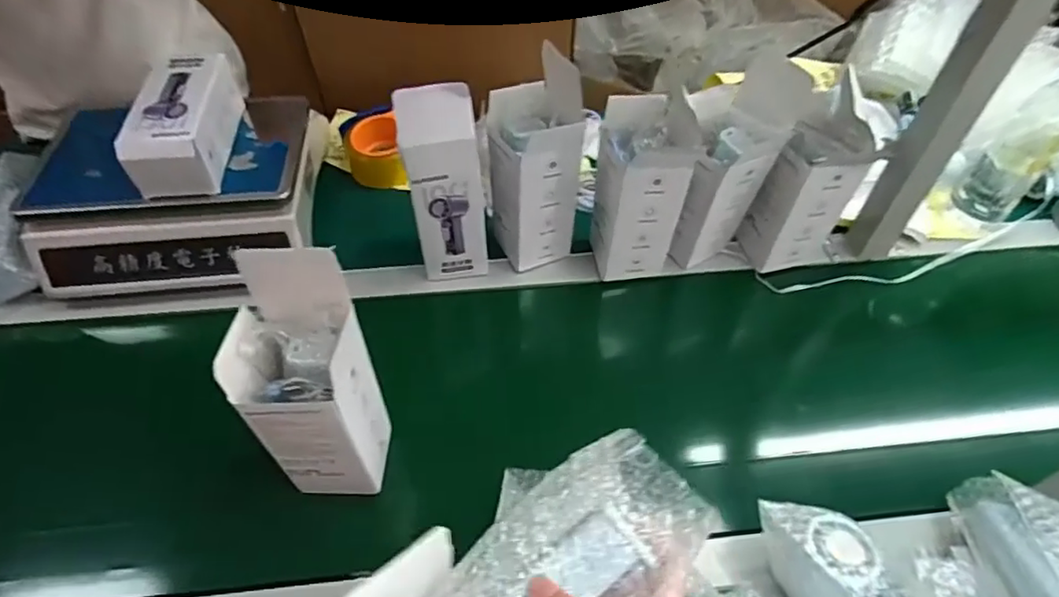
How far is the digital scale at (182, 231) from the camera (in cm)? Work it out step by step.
Edges: (39, 285), (329, 130)
Physical span ≈ 37.8 cm
Apparent span = √((329 - 39)² + (285 - 130)²) = 329 px
Focal length ≈ 610 px
Depth = focal length × physical span / apparent span = 610 × 37.8 / 329 = 70.1 cm
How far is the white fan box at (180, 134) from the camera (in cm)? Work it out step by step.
Edges: (179, 56), (179, 197)
Physical span ≈ 14.9 cm
Apparent span = 197 - 56 = 141 px
Depth = focal length × physical span / apparent span = 610 × 14.9 / 141 = 64.5 cm
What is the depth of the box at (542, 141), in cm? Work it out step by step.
Edges: (544, 40), (557, 260)
Physical span ≈ 24.3 cm
Apparent span = √((557 - 544)² + (260 - 40)²) = 220 px
Depth = focal length × physical span / apparent span = 610 × 24.3 / 220 = 67.4 cm
